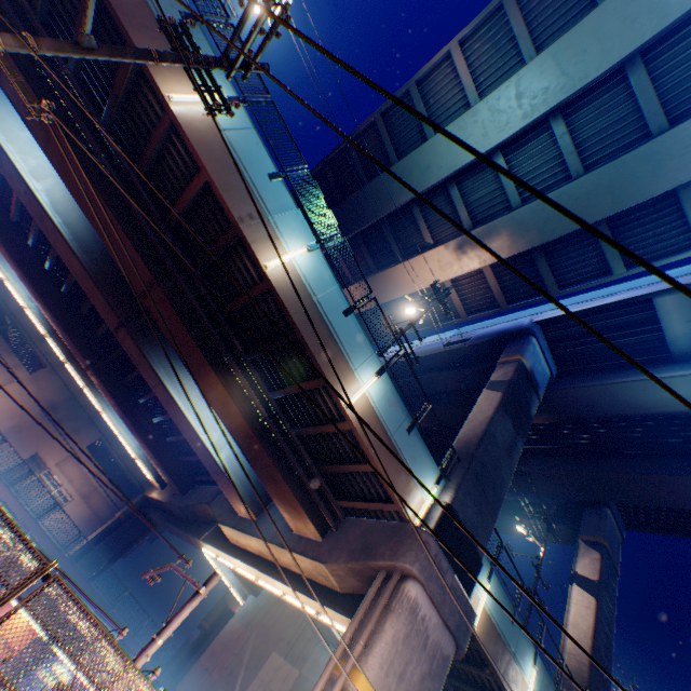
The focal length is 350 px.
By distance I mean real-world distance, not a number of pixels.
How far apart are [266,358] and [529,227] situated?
14.9 metres

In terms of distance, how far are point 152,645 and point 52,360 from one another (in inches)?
1723

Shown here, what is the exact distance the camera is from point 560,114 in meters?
16.1

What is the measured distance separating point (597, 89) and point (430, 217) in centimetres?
945

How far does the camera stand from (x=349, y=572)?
39.5 feet

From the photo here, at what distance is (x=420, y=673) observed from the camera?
9.98 metres

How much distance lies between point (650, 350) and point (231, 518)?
2517 centimetres

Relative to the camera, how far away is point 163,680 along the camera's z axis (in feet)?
75.5

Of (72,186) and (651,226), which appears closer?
(72,186)

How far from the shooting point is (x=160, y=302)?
1212 cm

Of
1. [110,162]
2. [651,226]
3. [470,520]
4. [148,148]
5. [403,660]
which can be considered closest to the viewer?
[403,660]

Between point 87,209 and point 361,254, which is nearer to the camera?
point 87,209

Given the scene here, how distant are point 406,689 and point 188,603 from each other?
22.7 feet

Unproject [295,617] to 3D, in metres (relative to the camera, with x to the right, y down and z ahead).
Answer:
(-3.46, 18.73, 23.83)

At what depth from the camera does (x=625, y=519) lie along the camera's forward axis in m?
25.6

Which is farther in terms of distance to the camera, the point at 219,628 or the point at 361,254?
the point at 219,628

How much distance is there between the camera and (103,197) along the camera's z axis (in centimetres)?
1096

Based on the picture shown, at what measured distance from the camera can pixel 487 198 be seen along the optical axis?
64.9ft

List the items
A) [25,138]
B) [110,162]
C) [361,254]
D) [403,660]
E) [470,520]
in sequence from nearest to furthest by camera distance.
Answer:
[403,660], [110,162], [470,520], [25,138], [361,254]

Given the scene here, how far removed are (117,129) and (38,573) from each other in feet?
42.0

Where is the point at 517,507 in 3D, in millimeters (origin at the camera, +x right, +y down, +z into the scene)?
(14143, 13345, 28375)

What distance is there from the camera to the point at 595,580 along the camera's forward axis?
20812 mm

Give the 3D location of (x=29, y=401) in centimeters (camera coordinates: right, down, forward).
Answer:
(-3365, 592, 3681)
